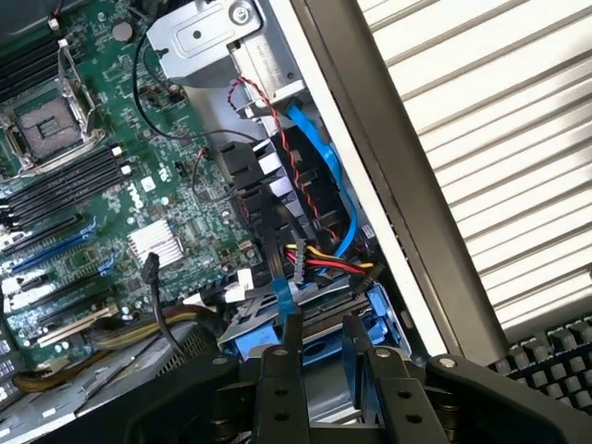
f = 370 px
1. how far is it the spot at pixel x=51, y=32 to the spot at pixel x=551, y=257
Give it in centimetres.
Around 56.5 centimetres, point to point.
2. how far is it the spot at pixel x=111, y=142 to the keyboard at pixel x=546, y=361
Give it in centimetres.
Around 48.4 centimetres, point to point.
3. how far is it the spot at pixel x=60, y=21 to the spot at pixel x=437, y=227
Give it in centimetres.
Around 41.3 centimetres, point to point.
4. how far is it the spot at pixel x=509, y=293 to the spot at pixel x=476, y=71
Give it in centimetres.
Around 24.0 centimetres, point to point.
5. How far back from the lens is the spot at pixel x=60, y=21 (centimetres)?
It's about 36.6 centimetres away.
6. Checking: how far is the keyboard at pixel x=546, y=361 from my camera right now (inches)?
The depth is 14.1 inches.
